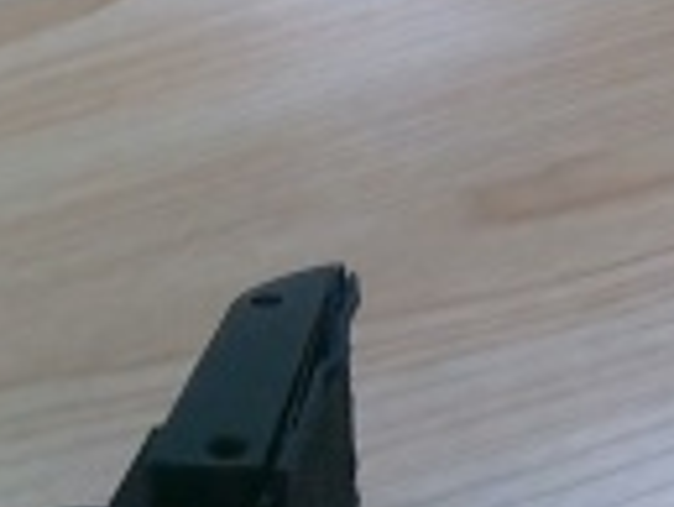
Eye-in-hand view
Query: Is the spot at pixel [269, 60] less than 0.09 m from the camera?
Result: no
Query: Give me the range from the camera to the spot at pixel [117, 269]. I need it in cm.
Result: 14.7 cm
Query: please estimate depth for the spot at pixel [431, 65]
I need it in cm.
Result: 16.3 cm
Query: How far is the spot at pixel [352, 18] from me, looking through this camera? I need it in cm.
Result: 16.9 cm
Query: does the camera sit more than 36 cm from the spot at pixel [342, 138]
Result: no
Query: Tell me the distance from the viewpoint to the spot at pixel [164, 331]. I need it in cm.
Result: 14.2 cm
